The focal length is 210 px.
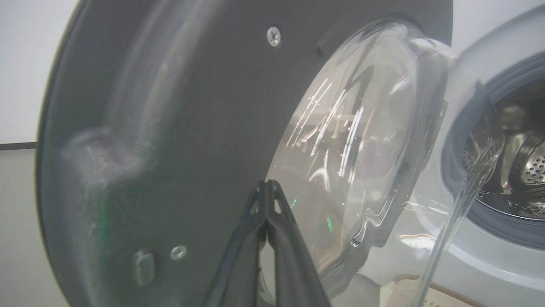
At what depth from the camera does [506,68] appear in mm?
274

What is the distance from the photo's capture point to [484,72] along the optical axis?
0.933 ft

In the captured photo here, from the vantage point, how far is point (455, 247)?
1.334ft

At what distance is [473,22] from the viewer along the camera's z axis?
279mm

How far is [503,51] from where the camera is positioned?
26.9 centimetres

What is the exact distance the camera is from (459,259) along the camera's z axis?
408 mm

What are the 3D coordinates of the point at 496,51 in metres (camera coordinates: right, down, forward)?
(0.308, -0.131, 0.273)

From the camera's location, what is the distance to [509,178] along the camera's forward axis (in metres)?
0.35

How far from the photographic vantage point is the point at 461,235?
39.7 cm

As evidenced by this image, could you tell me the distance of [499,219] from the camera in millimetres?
358
